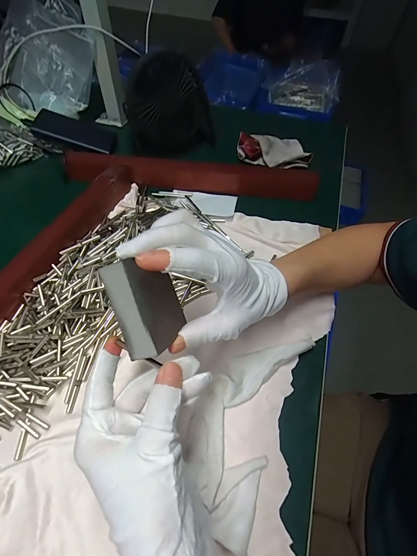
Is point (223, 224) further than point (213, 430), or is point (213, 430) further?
point (223, 224)

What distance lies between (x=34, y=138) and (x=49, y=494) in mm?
518

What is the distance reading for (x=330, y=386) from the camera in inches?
20.32

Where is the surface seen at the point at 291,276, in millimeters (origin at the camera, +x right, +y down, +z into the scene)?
(81, -1, 279)

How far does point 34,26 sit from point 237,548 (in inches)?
28.87

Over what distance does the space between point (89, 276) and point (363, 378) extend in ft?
1.557

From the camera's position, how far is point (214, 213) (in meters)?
0.420

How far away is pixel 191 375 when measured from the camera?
0.203m

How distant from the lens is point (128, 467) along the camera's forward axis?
0.160 metres

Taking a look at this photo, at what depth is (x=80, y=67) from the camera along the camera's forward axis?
1.667 feet

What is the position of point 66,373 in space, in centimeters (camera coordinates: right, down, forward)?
(-14.5, 9.8, 29.2)

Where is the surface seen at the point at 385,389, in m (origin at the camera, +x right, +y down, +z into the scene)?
(0.302, 0.190, 0.488)

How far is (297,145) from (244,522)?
1.775ft

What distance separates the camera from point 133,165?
451 mm

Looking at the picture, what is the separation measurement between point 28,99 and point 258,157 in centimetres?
41.6

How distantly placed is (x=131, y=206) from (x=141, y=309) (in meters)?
0.287

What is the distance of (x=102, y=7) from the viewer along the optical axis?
432 mm

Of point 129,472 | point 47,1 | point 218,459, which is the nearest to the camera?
point 129,472

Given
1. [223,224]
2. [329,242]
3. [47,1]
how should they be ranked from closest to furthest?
1. [329,242]
2. [223,224]
3. [47,1]

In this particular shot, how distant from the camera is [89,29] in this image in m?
0.448

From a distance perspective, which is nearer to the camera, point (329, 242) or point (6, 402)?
point (6, 402)

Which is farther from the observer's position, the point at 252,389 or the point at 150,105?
the point at 150,105

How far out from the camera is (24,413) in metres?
0.267
